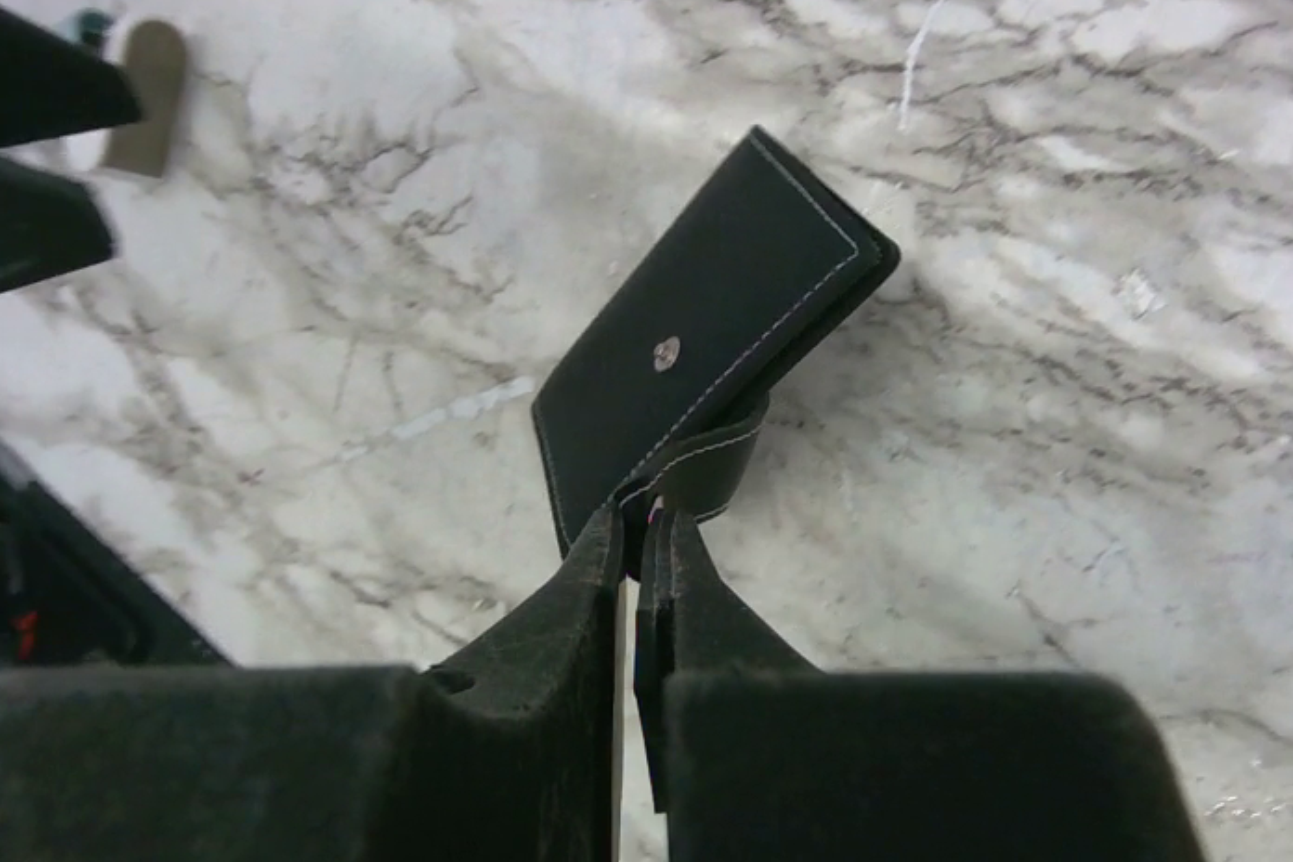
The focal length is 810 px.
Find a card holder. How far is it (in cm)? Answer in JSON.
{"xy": [766, 262], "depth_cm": 17.9}
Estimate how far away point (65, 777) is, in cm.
3.1
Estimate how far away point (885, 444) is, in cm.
21.8
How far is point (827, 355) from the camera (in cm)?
22.2
